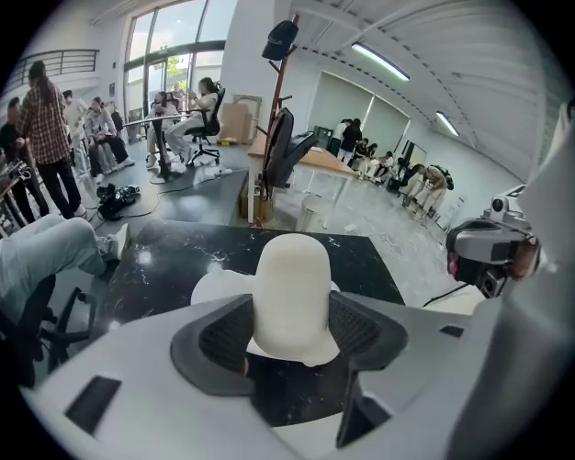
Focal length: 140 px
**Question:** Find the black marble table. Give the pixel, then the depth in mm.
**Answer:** (x=174, y=262), 179 millimetres

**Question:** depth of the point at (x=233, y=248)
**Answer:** ~225 millimetres.

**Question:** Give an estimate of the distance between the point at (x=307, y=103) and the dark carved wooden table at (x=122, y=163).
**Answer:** I can't tell, because I don't see any dark carved wooden table.

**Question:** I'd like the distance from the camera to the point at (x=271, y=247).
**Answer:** ~101 millimetres.

